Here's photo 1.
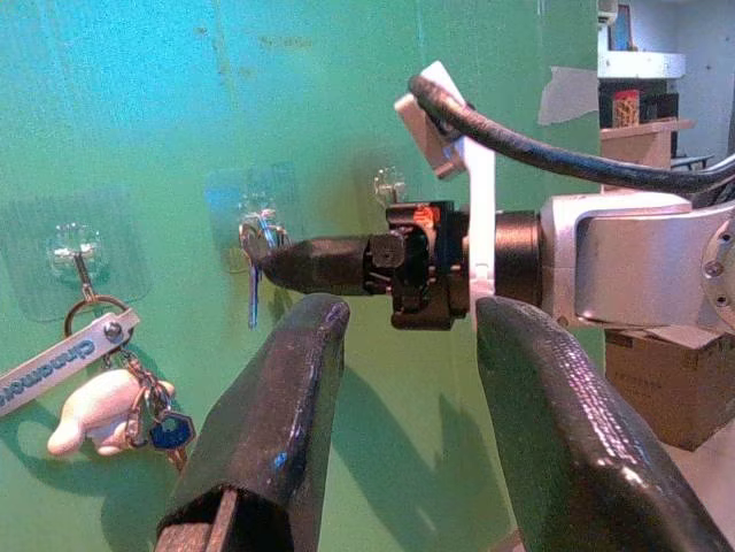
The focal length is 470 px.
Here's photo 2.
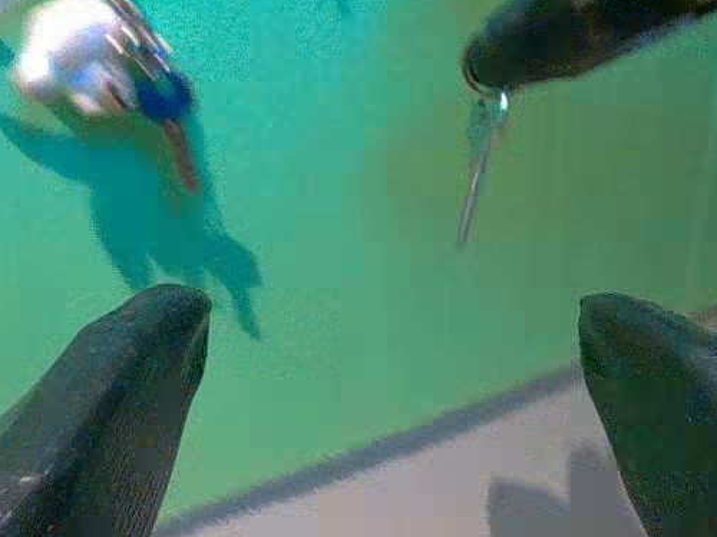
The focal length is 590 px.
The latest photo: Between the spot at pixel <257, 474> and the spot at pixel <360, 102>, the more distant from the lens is the spot at pixel <257, 474>.
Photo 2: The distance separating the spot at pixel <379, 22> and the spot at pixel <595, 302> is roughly 19.6 centimeters.
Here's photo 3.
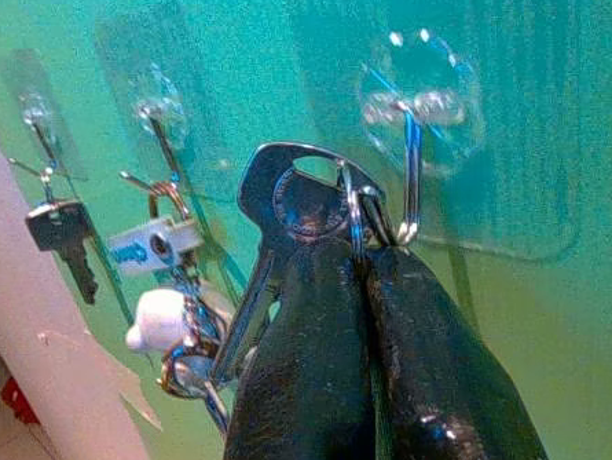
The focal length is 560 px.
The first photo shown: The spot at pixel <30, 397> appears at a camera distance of 20.2 centimeters.
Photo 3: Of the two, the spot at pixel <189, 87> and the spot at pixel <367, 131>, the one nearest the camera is the spot at pixel <367, 131>.
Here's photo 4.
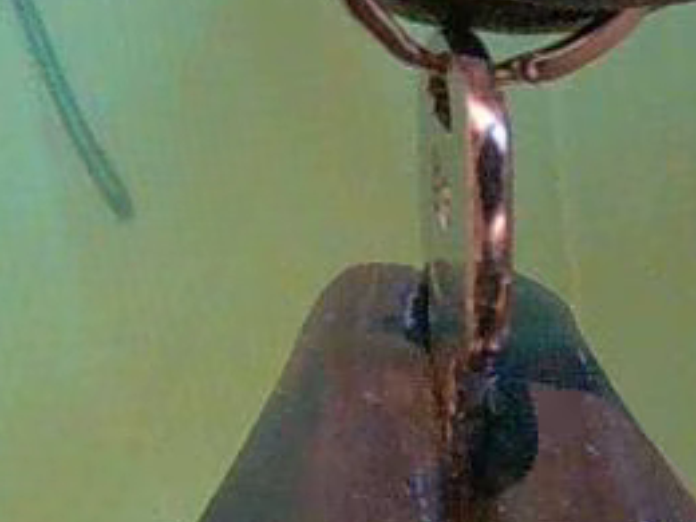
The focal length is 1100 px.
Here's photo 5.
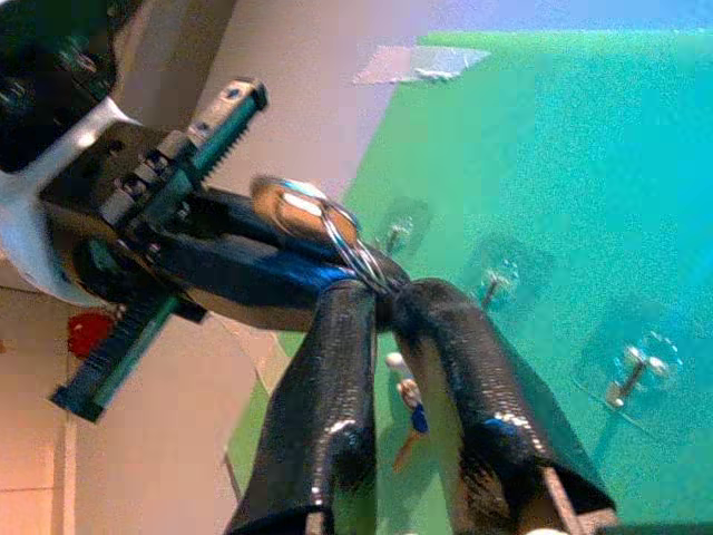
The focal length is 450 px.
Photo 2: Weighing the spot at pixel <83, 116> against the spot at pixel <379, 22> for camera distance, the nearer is the spot at pixel <83, 116>.
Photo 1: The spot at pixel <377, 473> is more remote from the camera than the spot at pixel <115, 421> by 11.5 centimeters.
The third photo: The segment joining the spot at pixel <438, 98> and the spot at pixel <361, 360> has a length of 5.1 centimeters.
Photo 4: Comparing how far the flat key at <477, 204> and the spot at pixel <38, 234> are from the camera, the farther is the spot at pixel <38, 234>.
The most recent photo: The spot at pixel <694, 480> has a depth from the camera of 18.7 centimeters.
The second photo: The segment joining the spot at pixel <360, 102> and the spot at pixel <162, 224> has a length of 10.3 centimeters.
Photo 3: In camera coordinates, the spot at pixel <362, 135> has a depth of 11.3 centimeters.
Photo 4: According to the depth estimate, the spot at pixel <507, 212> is 7.2 centimeters from the camera.
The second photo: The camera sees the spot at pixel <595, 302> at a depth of 9.6 centimeters.
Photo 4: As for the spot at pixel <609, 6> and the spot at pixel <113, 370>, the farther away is the spot at pixel <113, 370>.
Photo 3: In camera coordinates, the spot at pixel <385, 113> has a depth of 10.7 centimeters.
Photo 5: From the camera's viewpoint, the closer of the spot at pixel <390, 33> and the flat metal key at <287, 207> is the flat metal key at <287, 207>.
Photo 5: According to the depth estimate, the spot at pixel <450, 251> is 31.3 centimeters from the camera.
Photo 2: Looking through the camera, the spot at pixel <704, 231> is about 39.5 centimeters away.
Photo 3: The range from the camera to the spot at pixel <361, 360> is 7.1 centimeters.
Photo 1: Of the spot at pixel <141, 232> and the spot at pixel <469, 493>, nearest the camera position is the spot at pixel <141, 232>.
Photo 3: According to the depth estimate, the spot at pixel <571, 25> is 7.7 centimeters from the camera.
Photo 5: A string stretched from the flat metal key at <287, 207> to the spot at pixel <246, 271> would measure 2.4 centimeters.
